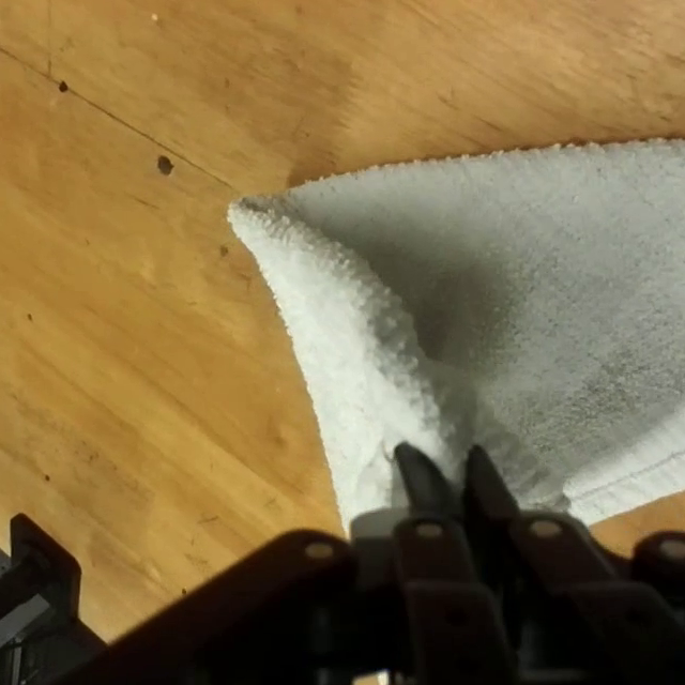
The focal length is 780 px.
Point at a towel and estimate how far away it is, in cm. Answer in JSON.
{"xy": [683, 268], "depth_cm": 24.8}
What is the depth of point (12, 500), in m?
0.643
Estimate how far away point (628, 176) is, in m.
0.246
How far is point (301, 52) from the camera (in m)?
0.302
